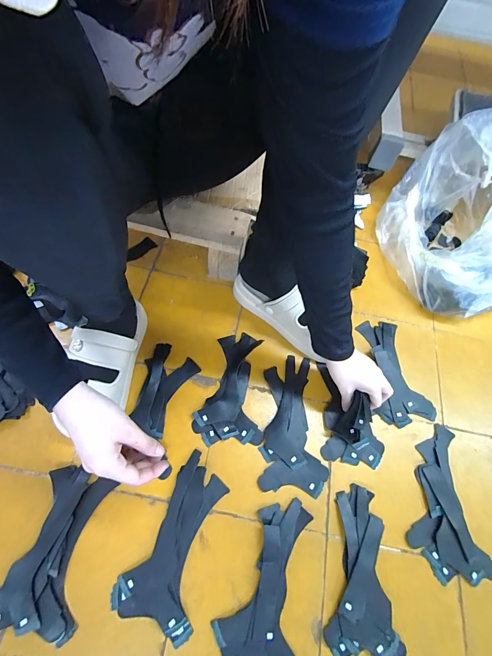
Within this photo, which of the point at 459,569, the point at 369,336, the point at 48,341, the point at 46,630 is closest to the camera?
the point at 48,341

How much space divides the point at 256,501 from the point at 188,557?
0.119m

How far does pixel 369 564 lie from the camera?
1.402 feet

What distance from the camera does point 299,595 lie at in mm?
407

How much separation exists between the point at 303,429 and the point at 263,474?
98 millimetres

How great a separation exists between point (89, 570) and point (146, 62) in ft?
1.897

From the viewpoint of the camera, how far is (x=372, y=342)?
0.605 meters

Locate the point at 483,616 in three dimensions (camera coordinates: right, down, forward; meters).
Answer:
(0.332, 0.404, 0.417)

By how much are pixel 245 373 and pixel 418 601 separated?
1.344 feet

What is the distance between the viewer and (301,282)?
411 millimetres

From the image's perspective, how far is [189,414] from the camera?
50.7 centimetres

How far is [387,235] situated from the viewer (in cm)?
69.8

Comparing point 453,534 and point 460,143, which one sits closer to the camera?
point 453,534

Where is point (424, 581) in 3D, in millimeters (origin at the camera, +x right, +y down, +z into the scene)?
(256, 366, 431)

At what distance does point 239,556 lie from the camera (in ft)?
1.390

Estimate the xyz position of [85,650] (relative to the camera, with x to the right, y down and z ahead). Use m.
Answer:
(-0.201, 0.403, 0.364)

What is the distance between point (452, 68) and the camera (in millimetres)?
1139

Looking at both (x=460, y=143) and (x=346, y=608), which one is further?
(x=460, y=143)

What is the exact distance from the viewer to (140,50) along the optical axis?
0.242m

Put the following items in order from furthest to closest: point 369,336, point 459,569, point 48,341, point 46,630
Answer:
point 369,336
point 459,569
point 46,630
point 48,341

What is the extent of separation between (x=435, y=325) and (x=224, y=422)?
18.80 inches

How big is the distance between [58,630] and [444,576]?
52.9 cm
